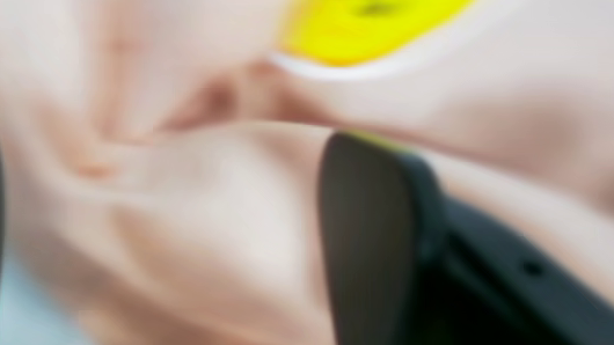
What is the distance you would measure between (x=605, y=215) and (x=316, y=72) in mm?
92

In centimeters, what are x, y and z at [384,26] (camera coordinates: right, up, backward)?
(2.2, 4.6, -21.7)

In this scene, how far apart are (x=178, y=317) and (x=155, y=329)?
1.1cm

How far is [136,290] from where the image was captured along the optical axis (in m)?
0.226

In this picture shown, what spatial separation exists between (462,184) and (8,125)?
0.620 ft

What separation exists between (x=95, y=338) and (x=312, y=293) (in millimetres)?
89

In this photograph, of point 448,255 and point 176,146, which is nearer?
point 448,255

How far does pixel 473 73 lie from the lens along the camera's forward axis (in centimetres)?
20.6

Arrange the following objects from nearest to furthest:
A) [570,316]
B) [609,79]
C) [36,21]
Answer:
1. [570,316]
2. [609,79]
3. [36,21]

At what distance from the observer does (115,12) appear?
25.4cm

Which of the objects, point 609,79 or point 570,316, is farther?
point 609,79

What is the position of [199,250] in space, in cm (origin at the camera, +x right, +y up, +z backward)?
(-3.7, -2.7, -21.6)

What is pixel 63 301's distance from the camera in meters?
0.239

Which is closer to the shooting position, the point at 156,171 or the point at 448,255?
the point at 448,255

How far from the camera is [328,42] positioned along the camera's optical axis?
8.74 inches

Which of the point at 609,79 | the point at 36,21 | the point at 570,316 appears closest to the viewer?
the point at 570,316

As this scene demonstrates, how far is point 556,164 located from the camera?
0.195 m

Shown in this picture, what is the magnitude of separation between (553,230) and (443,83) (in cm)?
5.2

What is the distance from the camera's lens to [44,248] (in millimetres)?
246

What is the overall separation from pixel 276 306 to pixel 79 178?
0.325 ft

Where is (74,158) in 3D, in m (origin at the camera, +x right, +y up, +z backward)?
(-0.095, 0.006, -0.249)

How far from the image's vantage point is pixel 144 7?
0.249m

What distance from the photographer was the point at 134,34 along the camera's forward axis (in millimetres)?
249
